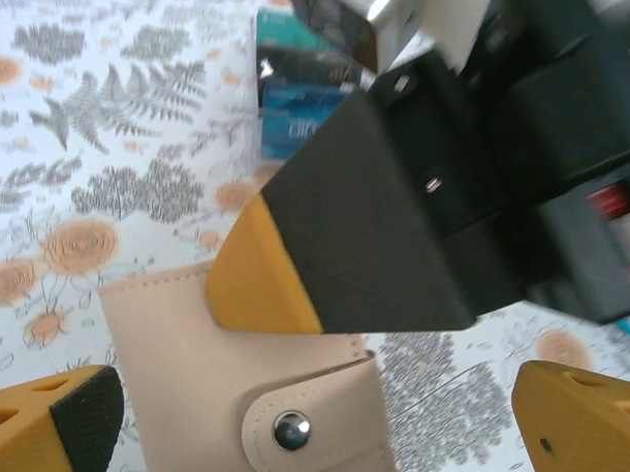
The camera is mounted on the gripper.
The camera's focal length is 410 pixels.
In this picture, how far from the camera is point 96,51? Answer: Approx. 0.363 metres
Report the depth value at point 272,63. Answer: Approx. 0.313 metres
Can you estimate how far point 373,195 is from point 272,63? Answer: Approx. 0.260 metres
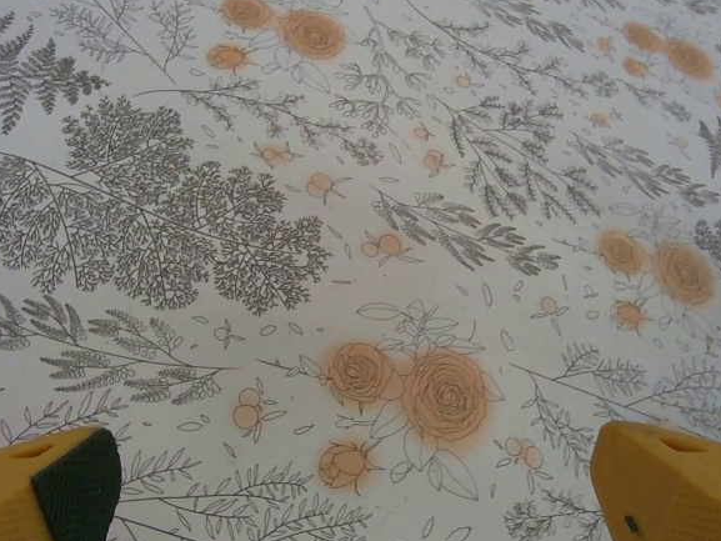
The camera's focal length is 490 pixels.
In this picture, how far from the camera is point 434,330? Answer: Approx. 0.239 metres
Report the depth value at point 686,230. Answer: Approx. 0.309 metres
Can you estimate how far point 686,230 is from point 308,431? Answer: Approx. 0.263 metres
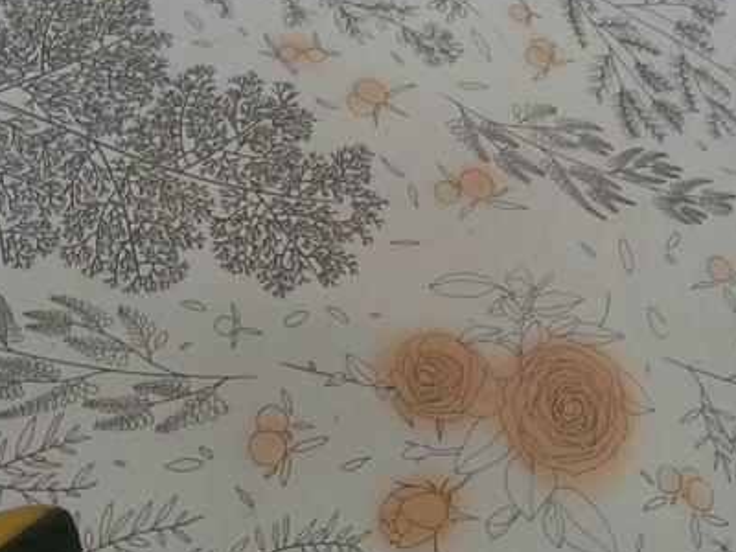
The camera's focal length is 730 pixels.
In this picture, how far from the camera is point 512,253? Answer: Approx. 0.235 metres
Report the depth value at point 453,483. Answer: Approx. 0.207 metres
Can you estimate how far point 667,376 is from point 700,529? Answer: Approx. 0.047 metres
